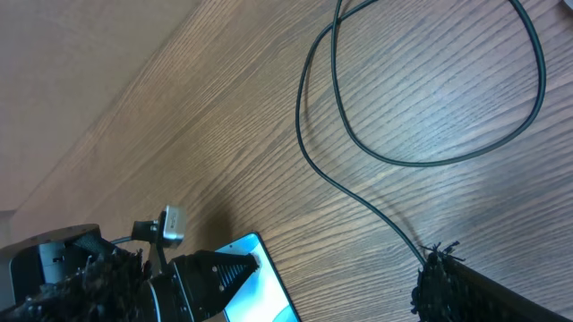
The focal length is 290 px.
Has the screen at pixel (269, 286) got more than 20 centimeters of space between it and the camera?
yep
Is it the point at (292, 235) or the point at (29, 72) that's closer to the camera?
the point at (292, 235)
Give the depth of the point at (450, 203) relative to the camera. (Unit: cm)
28.0 centimeters
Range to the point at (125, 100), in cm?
56.1 centimeters
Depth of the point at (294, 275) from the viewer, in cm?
36.3 centimeters
